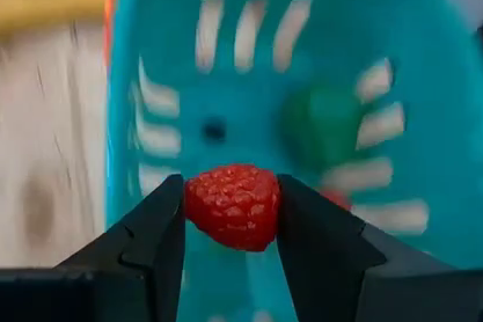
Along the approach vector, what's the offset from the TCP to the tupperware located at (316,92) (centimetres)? ~12.0 centimetres
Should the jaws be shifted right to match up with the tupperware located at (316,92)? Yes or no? yes
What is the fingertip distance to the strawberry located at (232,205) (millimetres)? ~14 millimetres
